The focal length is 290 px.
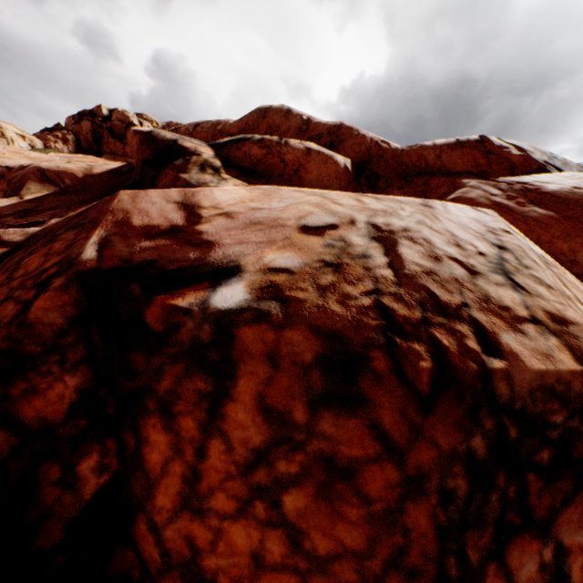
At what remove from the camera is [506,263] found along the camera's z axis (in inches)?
161

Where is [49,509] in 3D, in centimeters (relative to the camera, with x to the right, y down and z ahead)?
(-236, 213, 285)

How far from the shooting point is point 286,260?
336cm

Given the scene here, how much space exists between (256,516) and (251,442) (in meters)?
0.62

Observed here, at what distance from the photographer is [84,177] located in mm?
14750

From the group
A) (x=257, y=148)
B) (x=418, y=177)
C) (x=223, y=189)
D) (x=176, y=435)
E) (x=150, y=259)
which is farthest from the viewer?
(x=418, y=177)

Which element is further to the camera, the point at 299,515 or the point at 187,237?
the point at 187,237

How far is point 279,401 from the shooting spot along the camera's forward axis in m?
2.50

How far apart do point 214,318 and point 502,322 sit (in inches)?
116

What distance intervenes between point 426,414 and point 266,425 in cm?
132

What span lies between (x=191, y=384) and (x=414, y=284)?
8.10 feet

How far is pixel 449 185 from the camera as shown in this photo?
13.5m

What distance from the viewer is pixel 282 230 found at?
3945 mm

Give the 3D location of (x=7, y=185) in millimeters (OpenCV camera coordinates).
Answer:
(-13157, -4921, 13516)

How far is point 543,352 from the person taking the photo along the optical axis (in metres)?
2.88

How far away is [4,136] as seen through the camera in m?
45.6

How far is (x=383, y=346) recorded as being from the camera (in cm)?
238

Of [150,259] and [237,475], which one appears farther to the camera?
[150,259]

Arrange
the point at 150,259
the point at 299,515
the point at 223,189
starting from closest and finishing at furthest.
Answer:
the point at 299,515
the point at 150,259
the point at 223,189

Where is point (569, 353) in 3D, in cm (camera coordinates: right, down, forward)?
(285, 64, 299)

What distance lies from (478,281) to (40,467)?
5.18 meters

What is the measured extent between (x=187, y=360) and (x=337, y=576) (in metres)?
2.11

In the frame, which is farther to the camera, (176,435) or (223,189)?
(223,189)
